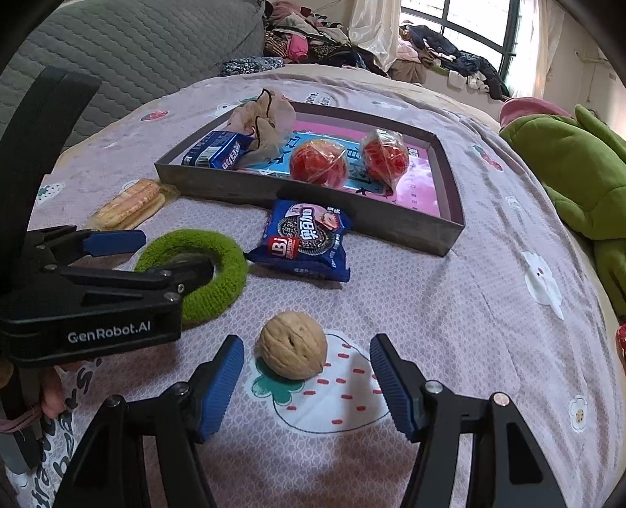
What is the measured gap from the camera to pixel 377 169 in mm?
219

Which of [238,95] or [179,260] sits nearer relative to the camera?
[179,260]

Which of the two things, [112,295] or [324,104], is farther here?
[324,104]

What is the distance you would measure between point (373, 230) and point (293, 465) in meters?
0.17

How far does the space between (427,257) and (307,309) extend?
11.0cm

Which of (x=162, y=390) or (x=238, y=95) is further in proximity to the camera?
(x=238, y=95)

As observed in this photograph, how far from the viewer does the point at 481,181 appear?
0.973 ft

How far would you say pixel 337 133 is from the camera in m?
0.32

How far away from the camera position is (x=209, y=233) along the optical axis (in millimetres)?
159

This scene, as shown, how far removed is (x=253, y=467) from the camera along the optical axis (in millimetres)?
78

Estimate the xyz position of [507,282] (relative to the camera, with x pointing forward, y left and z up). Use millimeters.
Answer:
(173, -179, -22)

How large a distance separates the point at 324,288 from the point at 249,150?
0.17m

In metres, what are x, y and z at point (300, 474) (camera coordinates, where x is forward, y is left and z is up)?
(0.078, 0.005, -0.099)

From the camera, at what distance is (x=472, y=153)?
14.12 inches

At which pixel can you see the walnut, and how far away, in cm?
(293, 350), 10.4 cm

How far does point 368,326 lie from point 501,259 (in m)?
0.17

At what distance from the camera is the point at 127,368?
101 millimetres

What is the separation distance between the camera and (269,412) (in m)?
0.10
